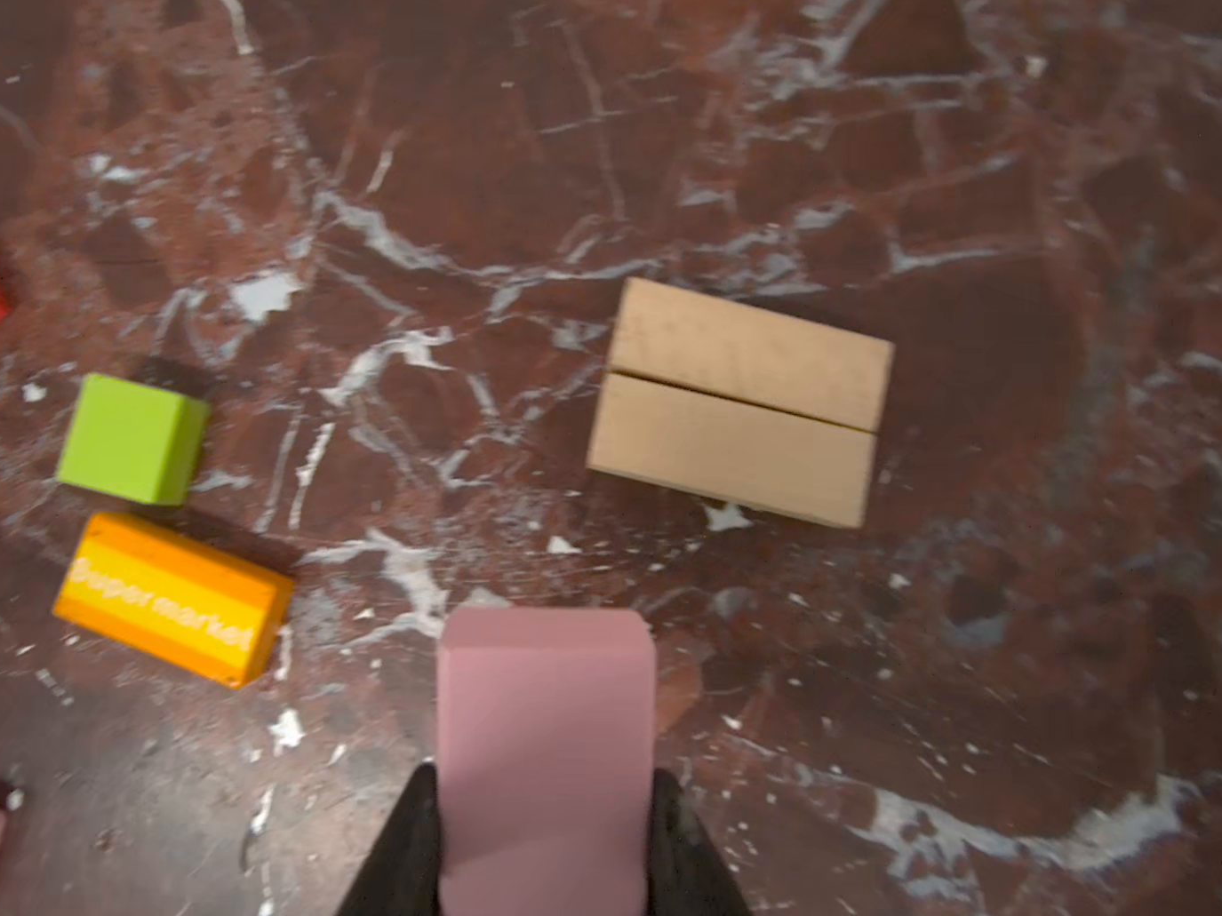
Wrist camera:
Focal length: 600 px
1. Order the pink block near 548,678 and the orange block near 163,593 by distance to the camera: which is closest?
The pink block.
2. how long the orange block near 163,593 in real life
2.4 inches.
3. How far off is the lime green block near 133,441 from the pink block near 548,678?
6.0 inches.
